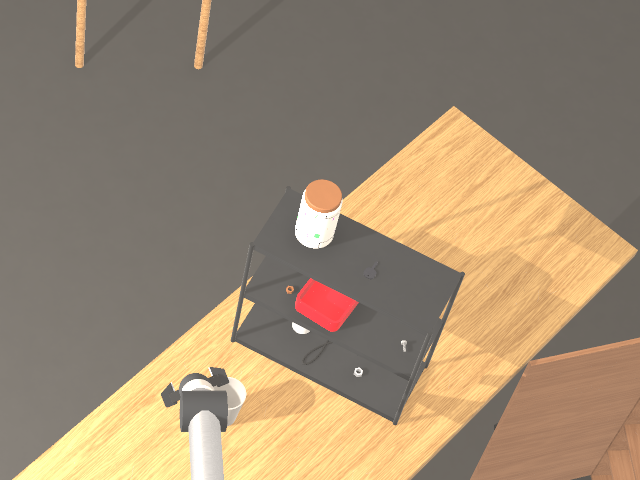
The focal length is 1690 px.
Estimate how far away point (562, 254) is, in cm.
434.1
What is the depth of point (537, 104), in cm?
557.2
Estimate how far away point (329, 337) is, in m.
3.852
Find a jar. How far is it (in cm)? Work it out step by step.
Pixel: (318, 213)
Edges: (299, 209), (337, 218)
Size in pixels = sqrt((337 - 299)^2 + (218 - 209)^2) = 39 px
Real size: about 8.4 cm
Depth = focal length * real size / size in pixels = 1690 * 8.4 / 39 = 364.0 cm
